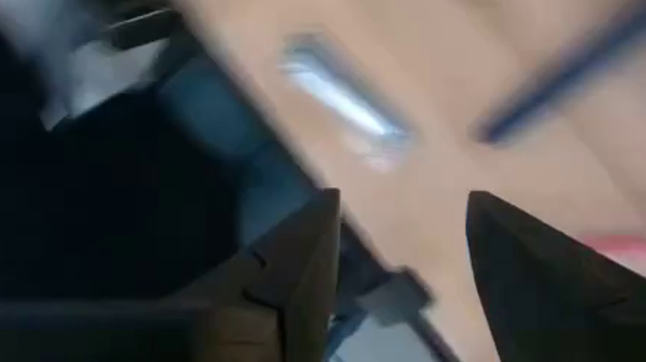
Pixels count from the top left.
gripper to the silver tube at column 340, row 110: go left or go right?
left
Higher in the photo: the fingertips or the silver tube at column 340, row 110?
the silver tube at column 340, row 110
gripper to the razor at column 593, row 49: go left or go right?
right
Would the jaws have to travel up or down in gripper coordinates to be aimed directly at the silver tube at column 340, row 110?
down
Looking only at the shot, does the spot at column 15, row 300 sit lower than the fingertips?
yes
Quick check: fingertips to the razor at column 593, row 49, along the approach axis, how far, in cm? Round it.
6 centimetres
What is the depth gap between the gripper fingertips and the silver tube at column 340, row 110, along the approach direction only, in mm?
137 millimetres
